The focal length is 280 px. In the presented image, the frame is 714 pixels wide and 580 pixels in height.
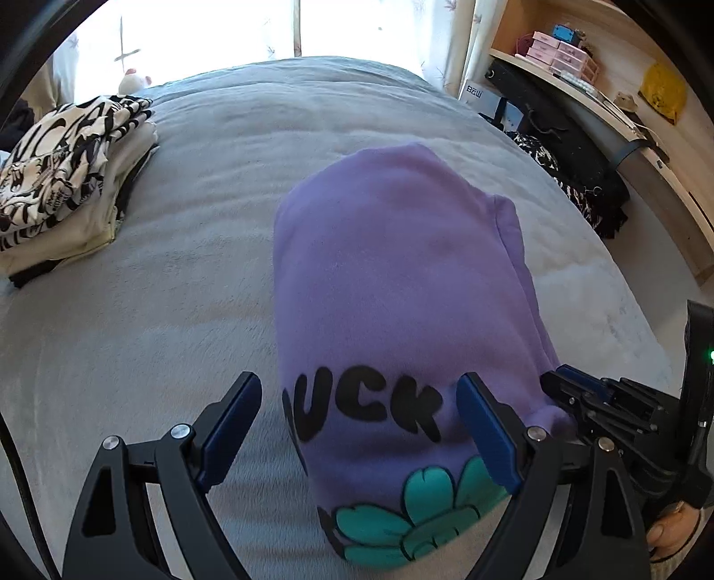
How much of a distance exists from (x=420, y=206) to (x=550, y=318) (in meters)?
0.227

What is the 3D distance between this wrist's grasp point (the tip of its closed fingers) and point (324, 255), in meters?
0.063

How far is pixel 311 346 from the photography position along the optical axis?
12.5 cm

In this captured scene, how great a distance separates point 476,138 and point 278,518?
0.721 metres

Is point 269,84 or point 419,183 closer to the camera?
point 419,183

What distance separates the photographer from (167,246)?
239 mm

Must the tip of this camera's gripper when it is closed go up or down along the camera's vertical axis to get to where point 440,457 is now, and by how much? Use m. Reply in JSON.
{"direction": "down", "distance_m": 0.030}

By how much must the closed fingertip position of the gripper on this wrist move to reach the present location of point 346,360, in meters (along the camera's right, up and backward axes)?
(-0.004, 0.010, 0.014)

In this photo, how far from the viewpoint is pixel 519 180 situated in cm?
43.4

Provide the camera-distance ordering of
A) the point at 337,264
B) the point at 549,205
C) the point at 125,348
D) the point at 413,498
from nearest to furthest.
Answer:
the point at 413,498
the point at 337,264
the point at 125,348
the point at 549,205

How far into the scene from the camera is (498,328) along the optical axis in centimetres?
14.0

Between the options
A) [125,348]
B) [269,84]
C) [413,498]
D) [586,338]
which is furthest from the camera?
[269,84]

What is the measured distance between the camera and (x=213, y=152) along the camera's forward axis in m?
0.334

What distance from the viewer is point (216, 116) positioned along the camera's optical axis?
15.46 inches

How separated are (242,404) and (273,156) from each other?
1.183ft

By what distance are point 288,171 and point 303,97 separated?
0.316 metres

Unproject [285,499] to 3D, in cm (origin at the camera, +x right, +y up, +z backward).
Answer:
(-4.6, -12.9, -14.1)

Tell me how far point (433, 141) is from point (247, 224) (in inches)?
15.50

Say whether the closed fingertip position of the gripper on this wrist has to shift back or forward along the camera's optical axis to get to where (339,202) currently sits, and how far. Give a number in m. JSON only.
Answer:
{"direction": "forward", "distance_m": 0.029}

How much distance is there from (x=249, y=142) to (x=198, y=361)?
1.135ft

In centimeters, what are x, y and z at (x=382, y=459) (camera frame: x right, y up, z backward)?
(1.1, -6.5, -9.9)

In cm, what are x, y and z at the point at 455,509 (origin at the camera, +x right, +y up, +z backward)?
(4.2, -8.7, -8.5)

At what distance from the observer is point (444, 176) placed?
200 mm

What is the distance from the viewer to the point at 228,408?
7.9 centimetres

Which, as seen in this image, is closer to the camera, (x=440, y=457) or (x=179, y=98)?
(x=440, y=457)

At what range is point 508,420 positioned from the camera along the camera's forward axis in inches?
2.89

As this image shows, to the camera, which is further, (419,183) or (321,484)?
(419,183)
